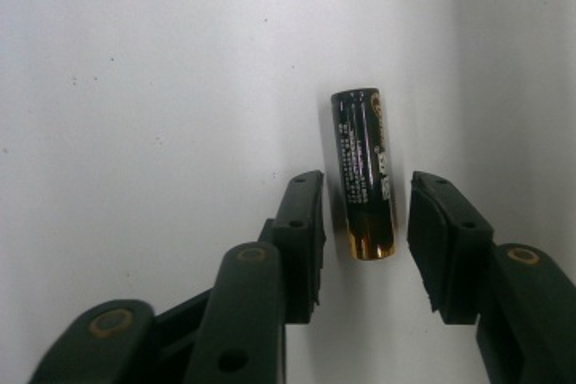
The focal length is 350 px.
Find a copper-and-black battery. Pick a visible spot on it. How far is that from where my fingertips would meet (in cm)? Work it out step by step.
Where the fingertips would meet: at (366, 212), depth ~ 11.2 cm
Copper-and-black battery: at (357, 106), depth ~ 9.5 cm
Ahead = object depth - fingertip depth = 9.5 - 11.2 = -1.7 cm
Right of the fingertips ~ -0.4 cm
Down from the fingertips ~ -3.0 cm
Total distance = sqrt(ahead**2 + right**2 + down**2) = sqrt((-1.7)**2 + (-0.4)**2 + (-3.0)**2) = 3.5 cm
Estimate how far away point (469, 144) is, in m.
0.113
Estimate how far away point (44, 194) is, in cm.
10.8
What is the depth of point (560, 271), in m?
0.063
